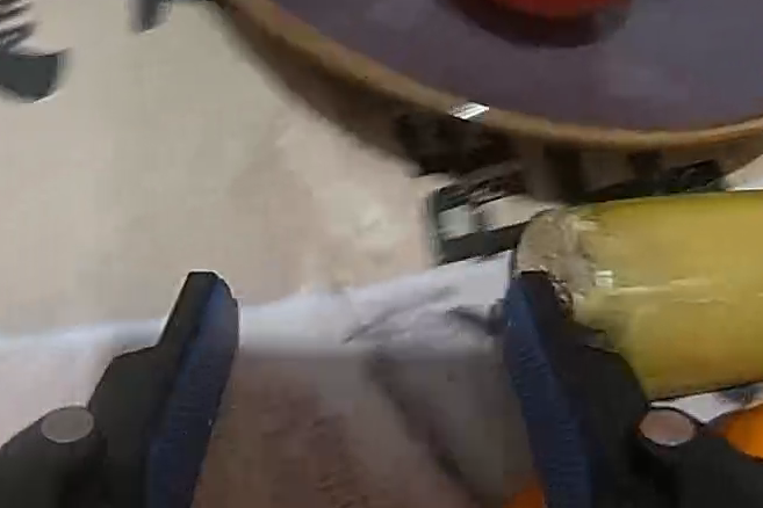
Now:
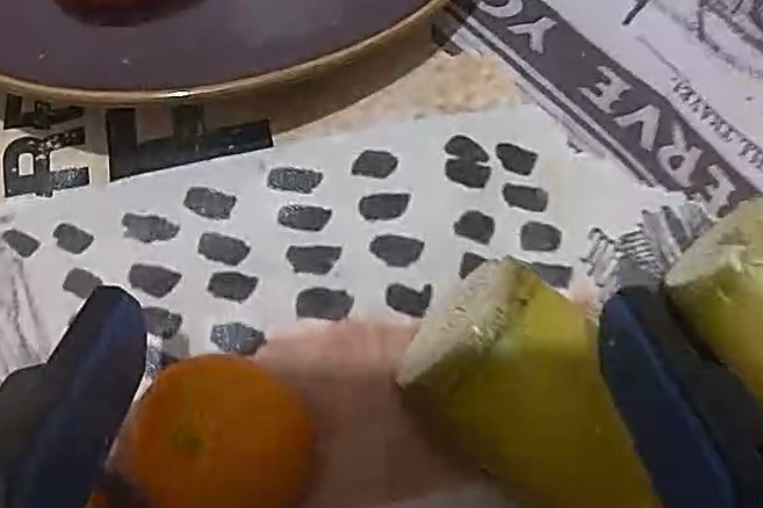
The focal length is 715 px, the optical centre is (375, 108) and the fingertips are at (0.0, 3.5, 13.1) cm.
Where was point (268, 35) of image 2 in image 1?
[721, 66]
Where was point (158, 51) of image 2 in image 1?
[623, 82]
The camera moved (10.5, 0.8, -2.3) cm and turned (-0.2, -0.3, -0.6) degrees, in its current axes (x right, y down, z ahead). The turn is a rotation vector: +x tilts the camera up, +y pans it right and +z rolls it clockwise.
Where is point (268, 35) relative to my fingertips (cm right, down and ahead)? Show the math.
Same point in image 1: (721, 66)
Lens distortion: large, but it has little effect on this depth
Corrected for the turn = (721, 66) rotated by (0.2, 0.3, 0.6) degrees = (726, 67)
Disparity in x = 726 - 268 = 458 px
Pixels from centre = 726 - 375 = 351 px
Depth = (focal length × move right - pixels from centre × move ahead) / disparity = (715 × 10.5 - 351 × (-2.3)) / 458 = (7507.5 - (-807.3)) / 458 = 8314.8 / 458 = 18.2 cm
Right of the camera = (x - centre x) × depth / focal length = (268 - 375) × 18.2 / 715 = -2.7 cm
Down from the camera = (y - centre y) × depth / focal length = (35 - 108) × 18.2 / 715 = -1.9 cm
Offset = (right, down, depth) - fingertips = (-2.7, -1.9, 18.2) - (0.0, 3.5, 13.1) = (-2.7, -5.4, 5.1) cm
Is that point where the fingertips would close? no
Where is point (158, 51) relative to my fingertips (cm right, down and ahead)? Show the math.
Same point in image 1: (623, 82)
Lens distortion: small
Corrected for the turn = (623, 82) rotated by (0.2, 0.3, 0.6) degrees = (628, 82)
Disparity in x = 628 - 158 = 470 px
Pixels from centre = 628 - 375 = 253 px
Depth = (focal length × move right - pixels from centre × move ahead) / disparity = (715 × 10.5 - 253 × (-2.3)) / 470 = (7507.5 - (-581.9)) / 470 = 8089.4 / 470 = 17.2 cm
Right of the camera ≈ -5.4 cm
Down from the camera ≈ -1.4 cm
Offset = (right, down, depth) - fingertips = (-5.4, -1.4, 17.2) - (0.0, 3.5, 13.1) = (-5.4, -4.9, 4.1) cm
Is that point where the fingertips would close? no
